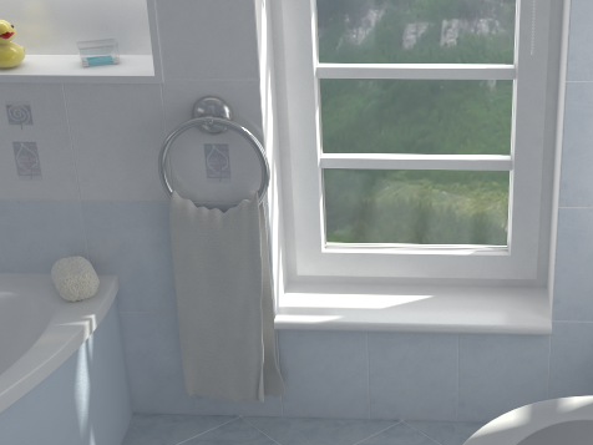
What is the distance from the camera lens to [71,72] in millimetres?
2900

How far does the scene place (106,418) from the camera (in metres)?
3.01

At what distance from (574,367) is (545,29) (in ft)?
3.02

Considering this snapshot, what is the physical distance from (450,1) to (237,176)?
71 centimetres

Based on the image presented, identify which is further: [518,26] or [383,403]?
[383,403]

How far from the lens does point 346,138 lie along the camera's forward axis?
120 inches

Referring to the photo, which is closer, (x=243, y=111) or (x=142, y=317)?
(x=243, y=111)

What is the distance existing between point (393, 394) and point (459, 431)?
0.22 metres

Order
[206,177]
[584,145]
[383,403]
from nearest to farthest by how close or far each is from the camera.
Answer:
[584,145] → [206,177] → [383,403]

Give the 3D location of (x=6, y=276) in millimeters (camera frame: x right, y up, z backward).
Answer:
(-792, -150, -3123)

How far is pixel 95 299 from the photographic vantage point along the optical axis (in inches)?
116

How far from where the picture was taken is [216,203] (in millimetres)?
2963

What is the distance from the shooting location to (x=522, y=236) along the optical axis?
3070 millimetres

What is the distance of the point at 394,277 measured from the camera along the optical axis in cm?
318

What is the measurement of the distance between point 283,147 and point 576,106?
827 millimetres

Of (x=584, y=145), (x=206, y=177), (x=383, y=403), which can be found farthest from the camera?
(x=383, y=403)

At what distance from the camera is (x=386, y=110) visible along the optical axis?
118 inches

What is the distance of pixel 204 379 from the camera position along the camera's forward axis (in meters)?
3.11

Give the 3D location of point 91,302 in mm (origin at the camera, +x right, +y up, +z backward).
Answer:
(-533, -211, -2947)

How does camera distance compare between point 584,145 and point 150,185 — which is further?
point 150,185

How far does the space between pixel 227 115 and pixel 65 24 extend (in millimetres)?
537

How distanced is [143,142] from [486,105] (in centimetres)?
91

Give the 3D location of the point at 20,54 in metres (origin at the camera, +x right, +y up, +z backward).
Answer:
(-0.70, 0.43, -2.94)
